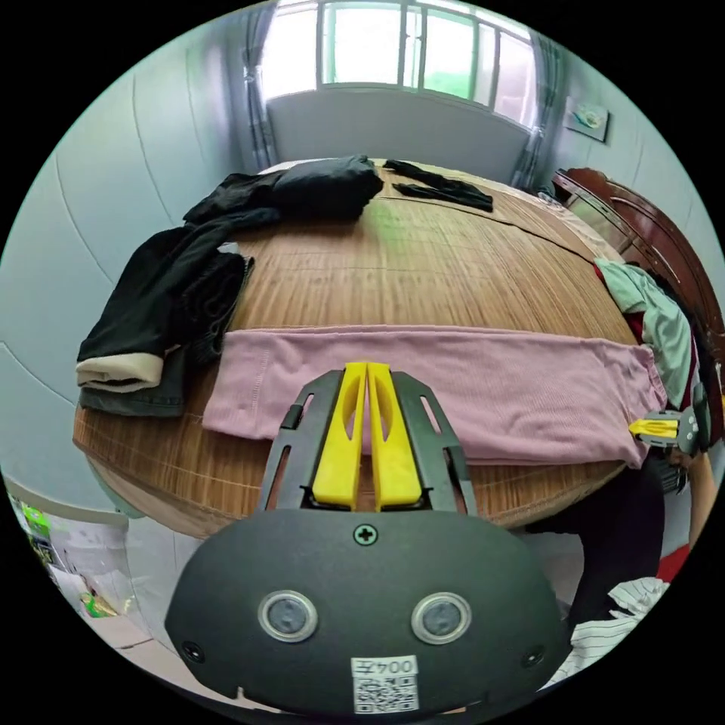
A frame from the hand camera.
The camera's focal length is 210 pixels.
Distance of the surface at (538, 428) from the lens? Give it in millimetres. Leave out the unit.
219

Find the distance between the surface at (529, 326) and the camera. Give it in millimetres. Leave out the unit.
335

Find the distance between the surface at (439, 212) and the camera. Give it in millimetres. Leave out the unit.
557

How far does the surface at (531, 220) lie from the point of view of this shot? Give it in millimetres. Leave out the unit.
694

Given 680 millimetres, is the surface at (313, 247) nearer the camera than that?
Yes.

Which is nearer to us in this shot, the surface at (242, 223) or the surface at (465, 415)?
surface at (465, 415)

